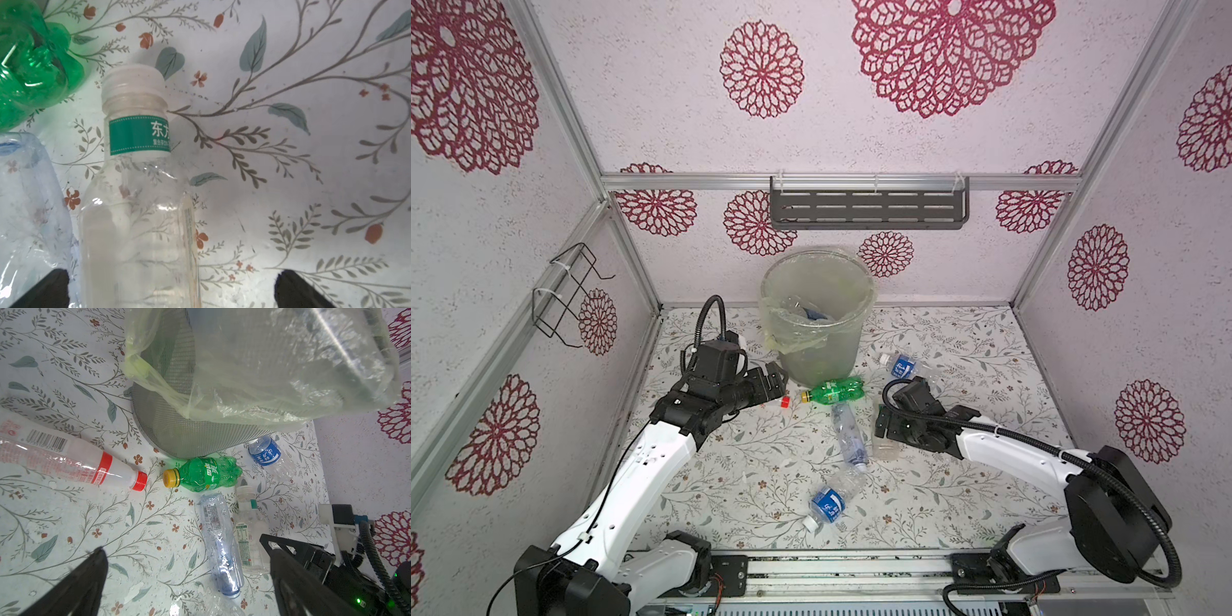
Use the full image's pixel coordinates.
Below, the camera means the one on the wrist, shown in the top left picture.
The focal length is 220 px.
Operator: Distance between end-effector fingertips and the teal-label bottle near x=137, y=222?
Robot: My estimate: 31 mm.
